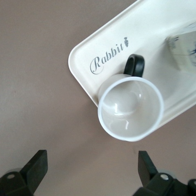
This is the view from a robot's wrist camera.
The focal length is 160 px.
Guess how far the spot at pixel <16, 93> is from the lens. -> 30.4 cm from the camera.
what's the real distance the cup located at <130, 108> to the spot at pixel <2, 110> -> I get 25.2 cm.
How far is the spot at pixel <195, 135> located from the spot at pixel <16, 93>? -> Looks like 38.2 cm.
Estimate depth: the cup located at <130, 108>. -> Estimated at 31.5 cm.
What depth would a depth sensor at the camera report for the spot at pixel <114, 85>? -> Its depth is about 21.7 cm.
